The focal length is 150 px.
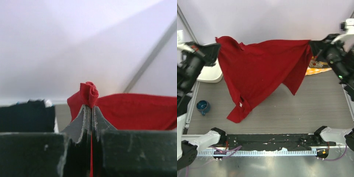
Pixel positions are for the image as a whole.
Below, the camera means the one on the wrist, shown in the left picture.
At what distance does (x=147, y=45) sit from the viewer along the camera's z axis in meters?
0.891

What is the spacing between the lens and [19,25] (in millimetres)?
552

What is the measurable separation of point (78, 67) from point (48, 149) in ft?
2.581

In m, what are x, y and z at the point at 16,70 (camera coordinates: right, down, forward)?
(-0.331, -0.084, 0.675)

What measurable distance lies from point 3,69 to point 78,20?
1.285ft

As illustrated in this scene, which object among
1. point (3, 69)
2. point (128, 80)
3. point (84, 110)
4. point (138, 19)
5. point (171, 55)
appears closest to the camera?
point (84, 110)

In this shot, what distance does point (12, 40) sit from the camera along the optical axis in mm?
579

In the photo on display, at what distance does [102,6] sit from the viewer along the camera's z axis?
24.13 inches

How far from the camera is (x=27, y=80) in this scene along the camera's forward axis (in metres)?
0.734

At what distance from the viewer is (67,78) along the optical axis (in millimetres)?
832

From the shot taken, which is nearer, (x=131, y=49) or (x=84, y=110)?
(x=84, y=110)

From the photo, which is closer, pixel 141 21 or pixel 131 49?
pixel 141 21

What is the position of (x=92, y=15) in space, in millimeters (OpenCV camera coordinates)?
(17, -318, 628)

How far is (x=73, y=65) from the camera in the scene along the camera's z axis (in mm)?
782

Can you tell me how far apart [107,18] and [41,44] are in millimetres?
321

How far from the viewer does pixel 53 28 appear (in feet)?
1.990

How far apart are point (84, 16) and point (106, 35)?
0.158 metres
